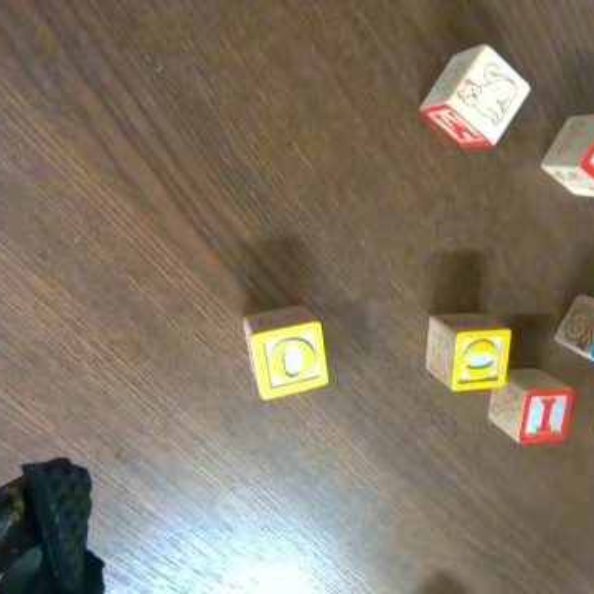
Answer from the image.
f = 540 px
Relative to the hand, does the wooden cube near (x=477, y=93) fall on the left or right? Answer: right
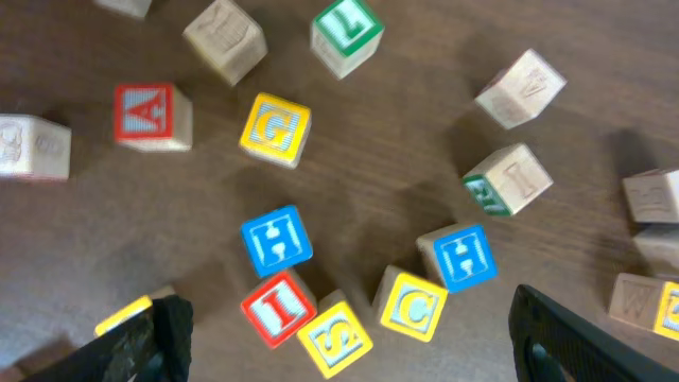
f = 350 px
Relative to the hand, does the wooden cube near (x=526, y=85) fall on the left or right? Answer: right
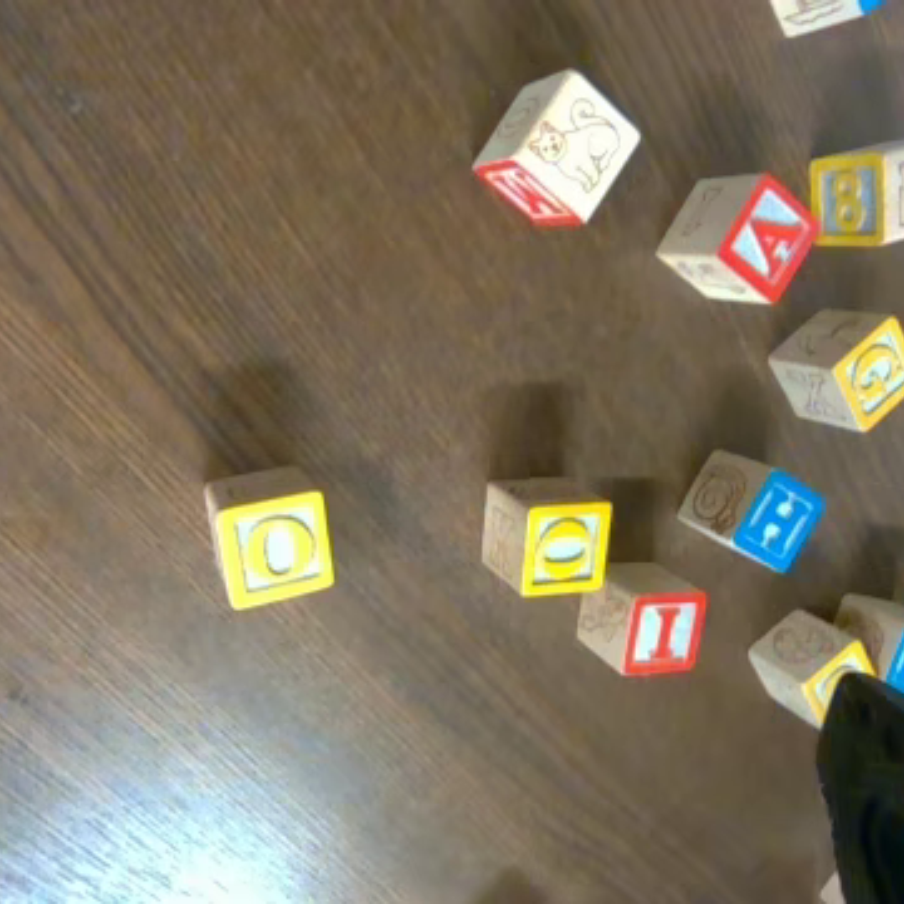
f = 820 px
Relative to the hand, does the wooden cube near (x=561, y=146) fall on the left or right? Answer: right
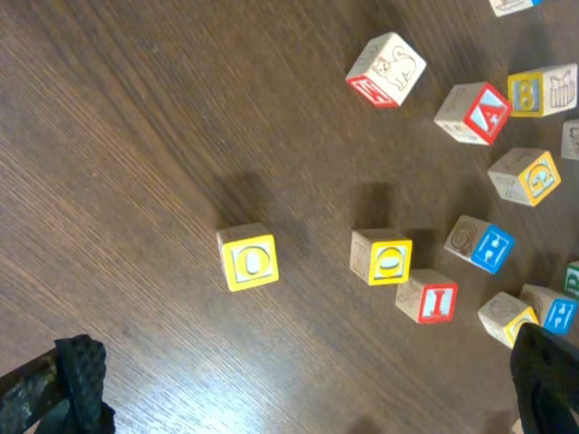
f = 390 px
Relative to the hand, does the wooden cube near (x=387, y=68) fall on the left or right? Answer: right
